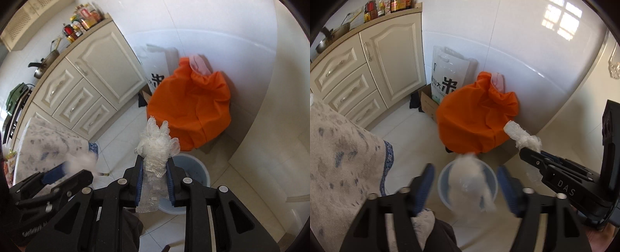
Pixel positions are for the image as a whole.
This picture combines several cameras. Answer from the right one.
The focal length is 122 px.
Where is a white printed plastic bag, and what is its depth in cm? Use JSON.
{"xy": [445, 77], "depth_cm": 56.3}
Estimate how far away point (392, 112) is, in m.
0.903
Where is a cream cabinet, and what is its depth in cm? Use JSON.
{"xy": [393, 58], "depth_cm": 56.5}
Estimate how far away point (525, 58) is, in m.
0.349
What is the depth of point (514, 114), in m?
0.493
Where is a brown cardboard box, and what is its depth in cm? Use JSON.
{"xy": [427, 103], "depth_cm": 78.3}
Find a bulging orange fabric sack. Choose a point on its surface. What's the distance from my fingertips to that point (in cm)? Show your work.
Where the fingertips would meet: at (465, 167), depth ≈ 13.1 cm
Bulging orange fabric sack: at (478, 116), depth ≈ 52.4 cm
Ahead = object depth − fingertip depth = 52.4 − 13.1 = 39.3 cm
Right of the fingertips ≈ 5.8 cm
Down from the fingertips ≈ -11.8 cm
Distance = √(ahead² + right² + down²) = √(39.3² + 5.8² + (-11.8)²) = 41.4 cm
